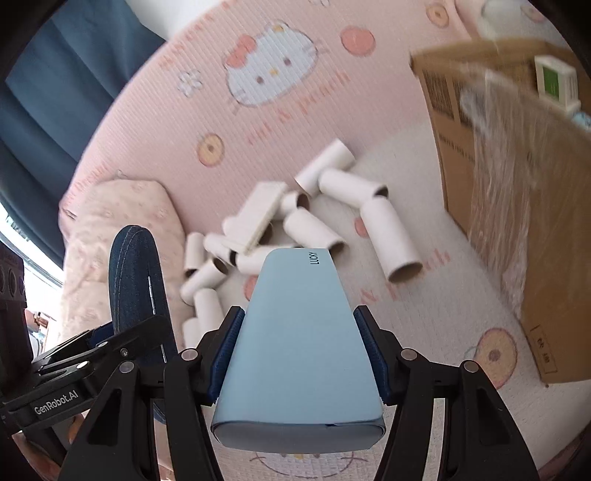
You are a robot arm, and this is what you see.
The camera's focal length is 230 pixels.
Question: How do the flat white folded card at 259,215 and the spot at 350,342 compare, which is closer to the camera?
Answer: spot at 350,342

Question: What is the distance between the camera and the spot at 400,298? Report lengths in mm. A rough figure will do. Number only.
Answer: 220

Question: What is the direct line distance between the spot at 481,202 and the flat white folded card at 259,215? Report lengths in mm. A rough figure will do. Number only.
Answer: 303

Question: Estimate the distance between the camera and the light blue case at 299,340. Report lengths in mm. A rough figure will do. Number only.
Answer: 88

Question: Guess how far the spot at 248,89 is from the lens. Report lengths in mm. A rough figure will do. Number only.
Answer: 315

